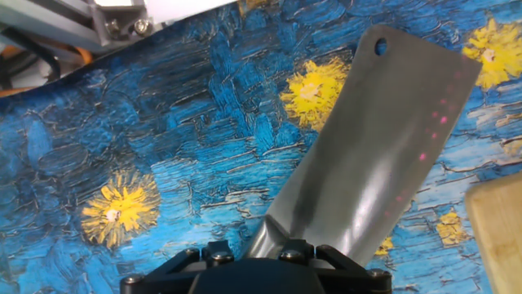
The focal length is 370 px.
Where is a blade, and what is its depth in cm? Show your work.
Position in the image: (339, 204)
Edge pixels: (318, 136), (416, 189)
Size in the image = √((416 − 318)² + (189 − 136)²) = 111 px
Physical size ≈ 7.9 cm
Distance from the camera = focal length × physical size ÷ size in the image = 370 × 7.9 ÷ 111 = 26.3 cm
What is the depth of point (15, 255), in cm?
28.6
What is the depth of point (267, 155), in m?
0.271
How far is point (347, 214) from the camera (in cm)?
26.5
